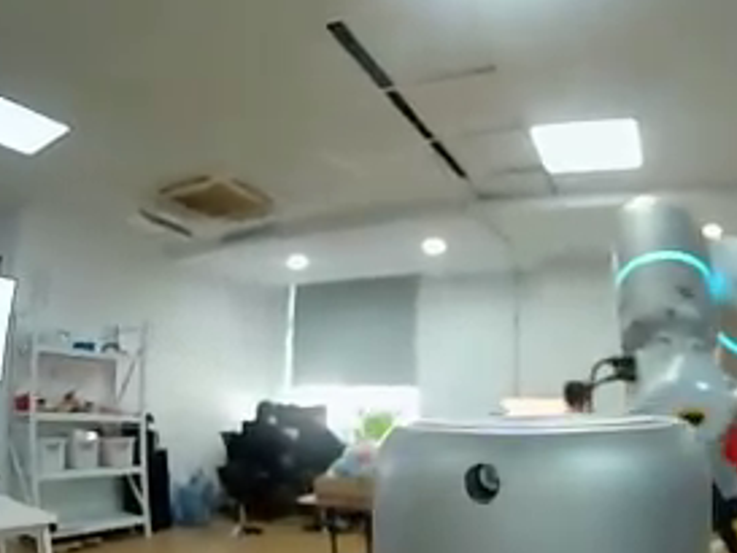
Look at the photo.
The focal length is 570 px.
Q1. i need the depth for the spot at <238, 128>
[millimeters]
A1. 3278 millimeters

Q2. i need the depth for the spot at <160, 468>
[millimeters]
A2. 4763 millimeters

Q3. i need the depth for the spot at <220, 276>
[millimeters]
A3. 5865 millimeters

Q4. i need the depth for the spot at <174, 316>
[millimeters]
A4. 5357 millimeters

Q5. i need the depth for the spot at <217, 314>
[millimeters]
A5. 5788 millimeters

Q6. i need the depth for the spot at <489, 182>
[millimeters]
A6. 3852 millimeters

